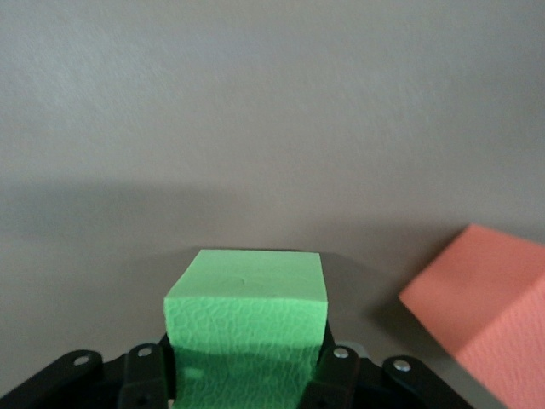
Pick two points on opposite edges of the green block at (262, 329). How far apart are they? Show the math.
Physical span ≈ 5.4 cm
Edge pixels: (167, 329), (324, 329)
Span in the image = 324 − 167 = 157 px
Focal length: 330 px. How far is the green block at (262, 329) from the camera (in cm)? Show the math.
Distance from the camera = focal length × physical span / span in the image = 330 × 5.4 / 157 = 11.4 cm
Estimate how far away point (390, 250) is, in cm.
18.4
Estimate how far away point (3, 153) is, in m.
0.173
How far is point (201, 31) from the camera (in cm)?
16.5
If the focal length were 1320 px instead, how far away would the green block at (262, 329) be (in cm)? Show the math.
Distance from the camera = focal length × physical span / span in the image = 1320 × 5.4 / 157 = 45.4 cm
